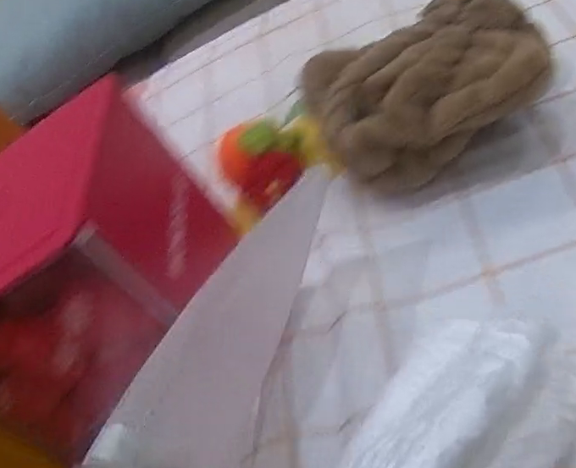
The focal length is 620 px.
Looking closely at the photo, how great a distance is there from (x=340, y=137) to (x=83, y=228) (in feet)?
0.41

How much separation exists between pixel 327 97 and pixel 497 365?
0.19m

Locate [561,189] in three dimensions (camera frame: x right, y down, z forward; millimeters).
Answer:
(120, -23, 265)

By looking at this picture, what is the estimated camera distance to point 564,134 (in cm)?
28.4

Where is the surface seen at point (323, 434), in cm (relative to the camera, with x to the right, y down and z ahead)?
(1.3, 7.9, 24.3)

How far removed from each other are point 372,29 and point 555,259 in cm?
24.3

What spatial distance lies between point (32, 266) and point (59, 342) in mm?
50

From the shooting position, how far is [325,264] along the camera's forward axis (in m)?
0.30

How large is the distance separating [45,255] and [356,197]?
164 millimetres

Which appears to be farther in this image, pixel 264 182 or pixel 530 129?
pixel 264 182

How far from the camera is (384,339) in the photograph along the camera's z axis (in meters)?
0.26

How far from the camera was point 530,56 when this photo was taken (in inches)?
9.92

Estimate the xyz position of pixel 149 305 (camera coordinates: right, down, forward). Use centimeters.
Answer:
(-5.3, 2.6, 24.0)

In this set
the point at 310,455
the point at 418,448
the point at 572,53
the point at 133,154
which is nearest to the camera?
the point at 418,448

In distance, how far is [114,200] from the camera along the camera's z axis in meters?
0.24

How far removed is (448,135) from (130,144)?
0.456ft

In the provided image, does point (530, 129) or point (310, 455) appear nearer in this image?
point (310, 455)

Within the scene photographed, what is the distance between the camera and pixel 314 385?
26.1 cm

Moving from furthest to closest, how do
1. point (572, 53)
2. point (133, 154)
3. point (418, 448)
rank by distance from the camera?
point (572, 53)
point (133, 154)
point (418, 448)

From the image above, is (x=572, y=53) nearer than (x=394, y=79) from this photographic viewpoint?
No

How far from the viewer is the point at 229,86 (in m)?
0.47

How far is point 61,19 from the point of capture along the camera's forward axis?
593mm

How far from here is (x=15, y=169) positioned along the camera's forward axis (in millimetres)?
277
